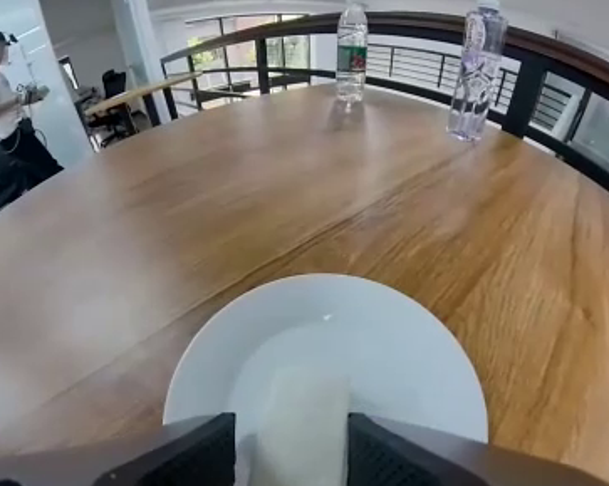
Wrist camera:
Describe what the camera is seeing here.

A wide-angle view over a wooden tabletop shows a gripper holding a pale object over a white plate, with two clear bottles near the far edge and a railing and office area behind.

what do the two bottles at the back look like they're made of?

They look like clear plastic.

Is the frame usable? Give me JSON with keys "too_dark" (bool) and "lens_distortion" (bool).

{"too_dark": false, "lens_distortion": true}

Estimate depth: point column 475, row 124. Roughly is fine.

~374 millimetres

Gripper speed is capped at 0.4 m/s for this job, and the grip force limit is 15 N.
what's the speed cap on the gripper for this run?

The gripper speed is capped at 0.4 m/s.

